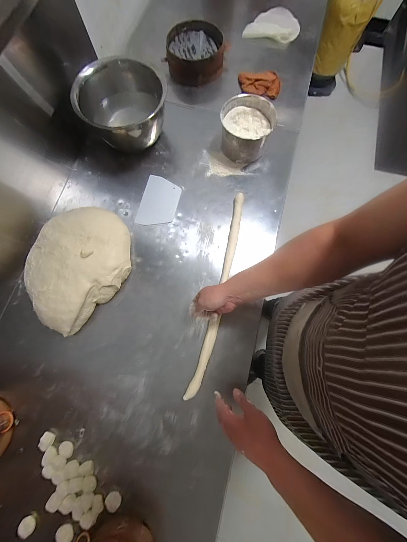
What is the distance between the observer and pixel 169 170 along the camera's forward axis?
2.479 feet

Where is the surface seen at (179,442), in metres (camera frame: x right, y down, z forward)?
(-0.063, 0.448, 0.543)

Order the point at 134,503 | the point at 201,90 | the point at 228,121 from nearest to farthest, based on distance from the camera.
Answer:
the point at 134,503, the point at 228,121, the point at 201,90

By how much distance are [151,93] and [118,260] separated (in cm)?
62.6

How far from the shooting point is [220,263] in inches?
25.86

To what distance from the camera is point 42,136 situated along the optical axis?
2.592 feet

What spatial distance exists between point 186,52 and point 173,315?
103.5 cm

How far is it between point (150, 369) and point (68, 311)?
0.27m

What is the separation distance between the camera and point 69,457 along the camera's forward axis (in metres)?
0.53

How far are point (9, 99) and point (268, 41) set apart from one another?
3.544 ft

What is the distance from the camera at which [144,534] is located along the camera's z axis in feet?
1.60

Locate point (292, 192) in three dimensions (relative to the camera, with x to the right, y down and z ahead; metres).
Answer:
(0.775, -0.685, 1.810)

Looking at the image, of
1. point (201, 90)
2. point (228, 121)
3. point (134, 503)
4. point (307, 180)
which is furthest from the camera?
point (307, 180)

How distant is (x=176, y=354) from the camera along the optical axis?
0.59 m

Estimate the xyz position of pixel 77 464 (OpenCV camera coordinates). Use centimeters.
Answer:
(-32.1, 49.4, 53.1)

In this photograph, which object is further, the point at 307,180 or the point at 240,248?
the point at 307,180

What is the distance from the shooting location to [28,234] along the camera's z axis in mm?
667

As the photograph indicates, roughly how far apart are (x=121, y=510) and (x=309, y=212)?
2.06 meters

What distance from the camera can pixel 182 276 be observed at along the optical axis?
655mm

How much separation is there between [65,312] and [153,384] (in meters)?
0.31

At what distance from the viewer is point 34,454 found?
0.56 m

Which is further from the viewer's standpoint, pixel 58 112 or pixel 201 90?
pixel 201 90

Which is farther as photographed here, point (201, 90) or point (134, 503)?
point (201, 90)
